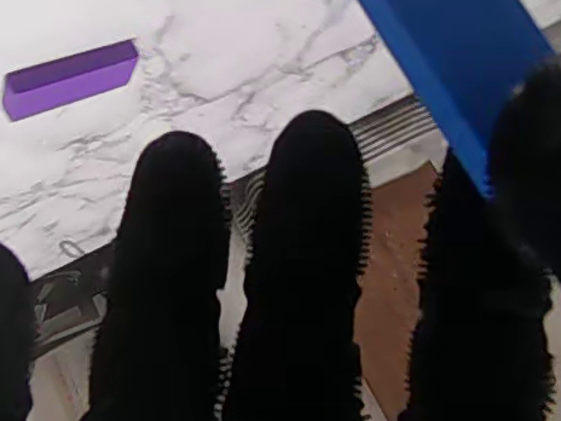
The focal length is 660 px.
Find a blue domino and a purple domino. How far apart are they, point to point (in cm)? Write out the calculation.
Blue domino: pixel (444, 27), depth: about 8.9 cm
Purple domino: pixel (71, 80), depth: about 20.6 cm
Gap across the image: about 8.6 cm
Depth gap = 20.6 - 8.9 = 11.7 cm
Straight-line distance = sqrt(gap across the image^2 + depth gap^2) = sqrt(8.6^2 + 11.7^2) = 14.5 cm
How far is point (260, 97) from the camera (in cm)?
37.6
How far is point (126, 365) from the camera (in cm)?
9.7
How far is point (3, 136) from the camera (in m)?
0.237
